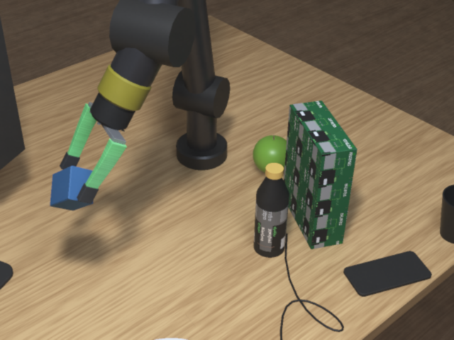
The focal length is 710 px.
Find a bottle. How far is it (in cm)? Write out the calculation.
Location: (271, 213)
Endpoints: (256, 209), (287, 211)
Apparent span = √((287 − 256)² + (211 − 209)²) = 31 px
Physical span ≈ 5.5 cm
Depth = focal length × physical span / apparent span = 710 × 5.5 / 31 = 126.0 cm
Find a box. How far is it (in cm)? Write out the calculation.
Location: (318, 173)
Endpoints: (313, 248), (325, 105)
Apparent span = √((325 − 313)² + (248 − 105)²) = 144 px
Physical span ≈ 26.1 cm
Depth = focal length × physical span / apparent span = 710 × 26.1 / 144 = 128.7 cm
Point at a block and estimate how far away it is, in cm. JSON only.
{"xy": [69, 188], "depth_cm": 103.3}
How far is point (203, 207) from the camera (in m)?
1.389
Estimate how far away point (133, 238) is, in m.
1.316
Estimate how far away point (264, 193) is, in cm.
120.7
